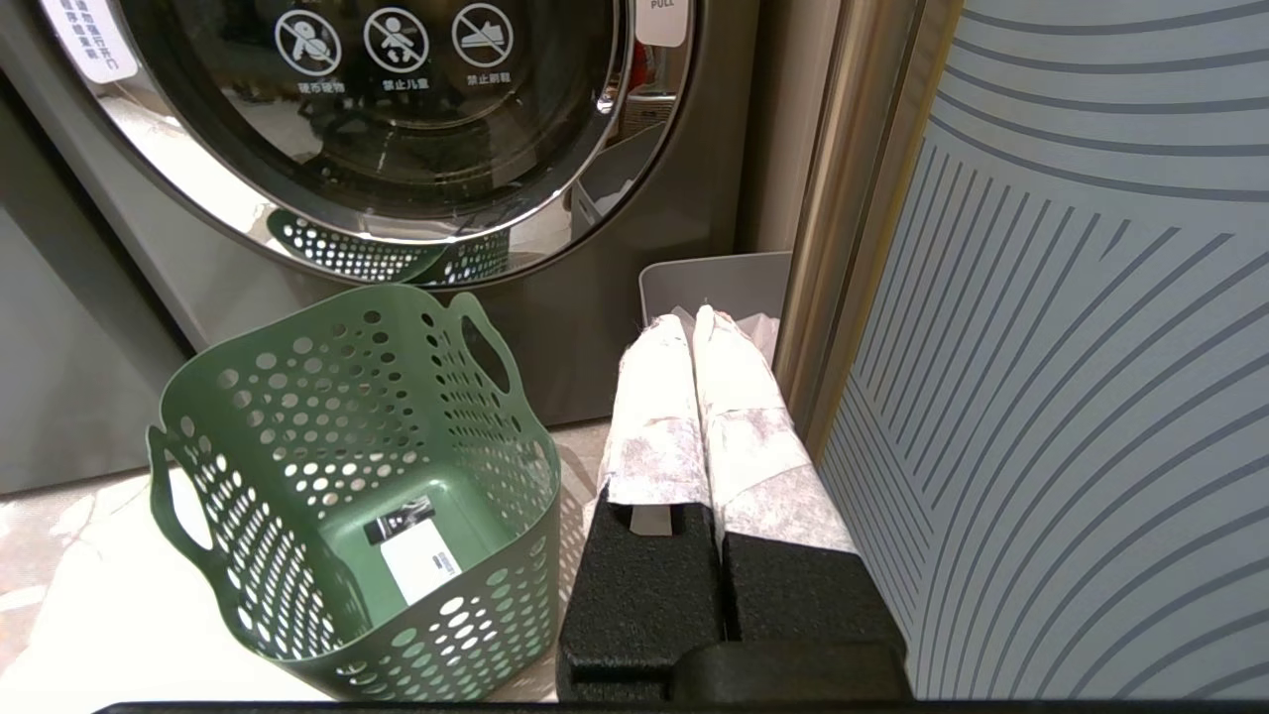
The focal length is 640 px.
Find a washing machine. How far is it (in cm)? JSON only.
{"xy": [319, 147], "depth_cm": 60.7}
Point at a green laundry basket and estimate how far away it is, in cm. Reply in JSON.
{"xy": [341, 417], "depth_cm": 77.9}
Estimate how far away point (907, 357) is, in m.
0.35
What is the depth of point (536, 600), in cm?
58.3
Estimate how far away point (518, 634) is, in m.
0.60
